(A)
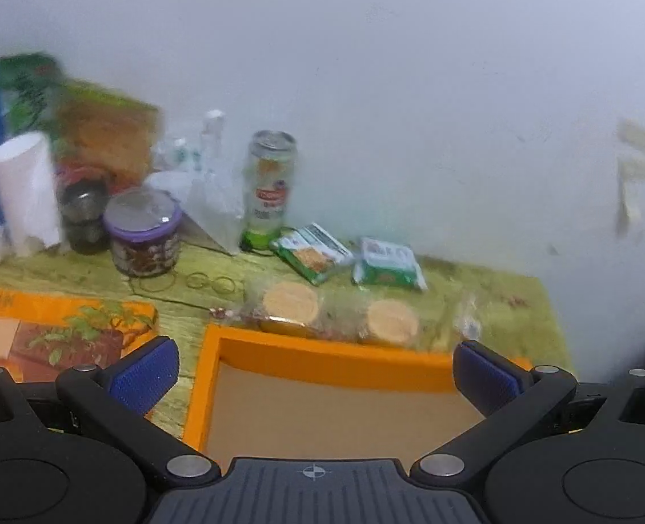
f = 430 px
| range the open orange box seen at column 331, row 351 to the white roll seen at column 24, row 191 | 428 millimetres |
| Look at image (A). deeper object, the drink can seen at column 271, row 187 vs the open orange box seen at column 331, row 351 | the drink can |
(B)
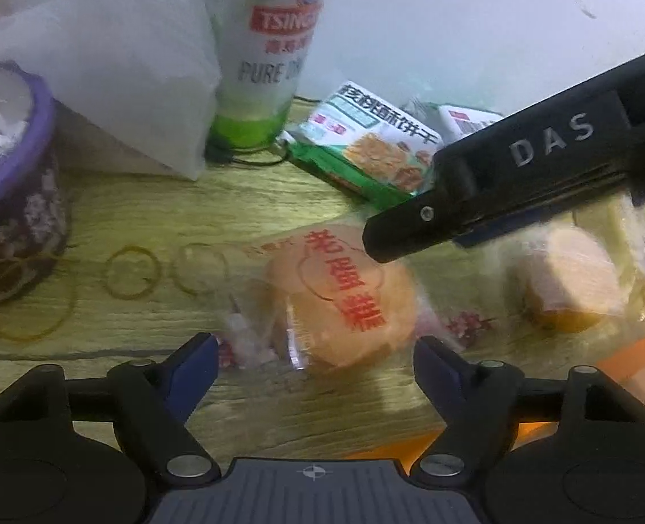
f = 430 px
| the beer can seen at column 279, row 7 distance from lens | 174 millimetres |
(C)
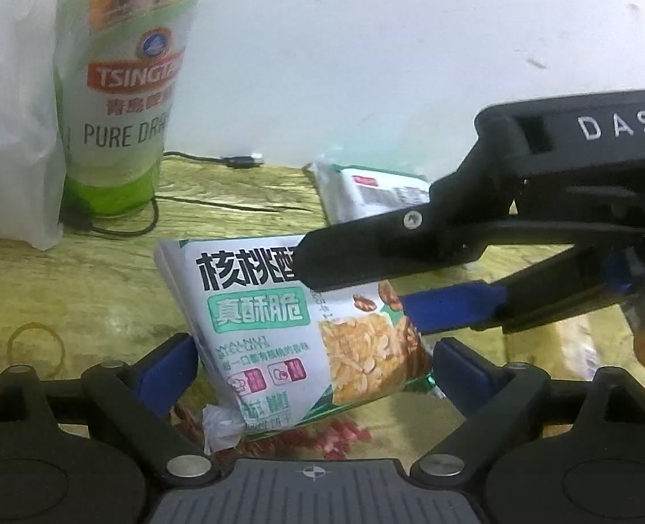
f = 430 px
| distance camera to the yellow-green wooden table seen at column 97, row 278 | 202 millimetres |
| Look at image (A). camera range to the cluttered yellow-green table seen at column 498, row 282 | 659 millimetres |
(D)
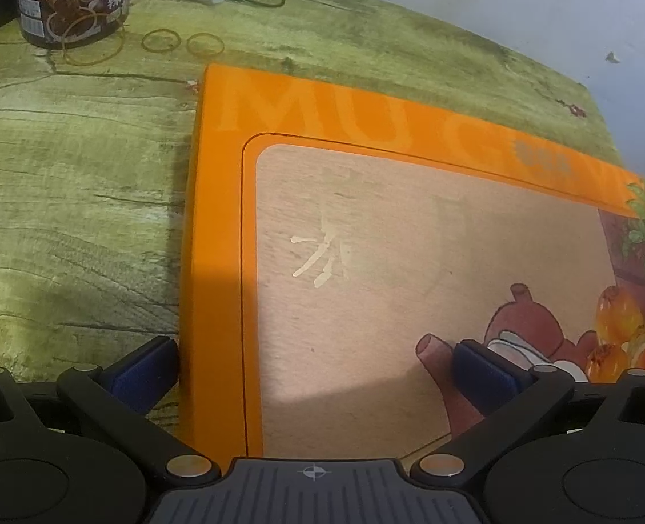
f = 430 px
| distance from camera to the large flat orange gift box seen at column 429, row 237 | 169 millimetres |
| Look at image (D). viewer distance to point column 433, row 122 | 195 millimetres |
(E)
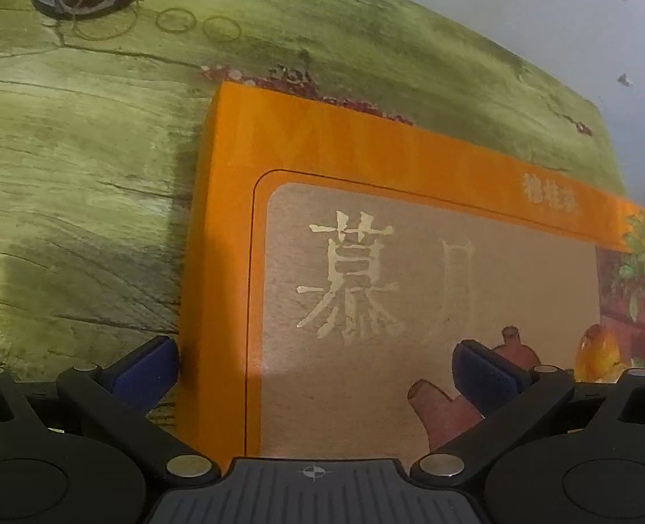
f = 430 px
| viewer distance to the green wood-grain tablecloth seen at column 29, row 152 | 198 millimetres |
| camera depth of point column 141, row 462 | 63 millimetres |
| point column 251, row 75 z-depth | 275 millimetres |
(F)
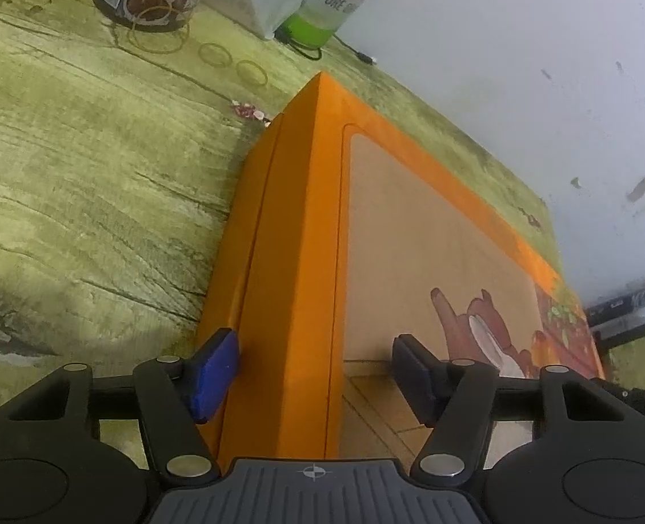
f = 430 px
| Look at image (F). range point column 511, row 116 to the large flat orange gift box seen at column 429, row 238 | 392 millimetres |
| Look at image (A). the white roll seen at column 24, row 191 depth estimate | 441 millimetres |
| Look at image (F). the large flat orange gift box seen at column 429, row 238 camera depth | 217 millimetres |
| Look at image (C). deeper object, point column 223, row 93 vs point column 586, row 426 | point column 223, row 93 |
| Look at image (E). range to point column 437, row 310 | 168 millimetres |
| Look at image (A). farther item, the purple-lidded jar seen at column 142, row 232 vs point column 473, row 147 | point column 473, row 147 |
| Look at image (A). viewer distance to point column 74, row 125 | 550 millimetres |
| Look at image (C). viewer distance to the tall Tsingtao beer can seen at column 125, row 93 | 160 millimetres |
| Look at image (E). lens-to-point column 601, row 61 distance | 431 millimetres |
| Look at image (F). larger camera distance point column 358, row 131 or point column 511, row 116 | point column 511, row 116 |
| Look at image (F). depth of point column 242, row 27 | 352 millimetres |
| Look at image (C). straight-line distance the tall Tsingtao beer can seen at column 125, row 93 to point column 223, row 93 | 93 millimetres |
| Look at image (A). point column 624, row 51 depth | 436 millimetres |
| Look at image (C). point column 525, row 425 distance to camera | 75 millimetres |
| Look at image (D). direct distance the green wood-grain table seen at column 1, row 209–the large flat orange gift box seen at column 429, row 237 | 231 millimetres |
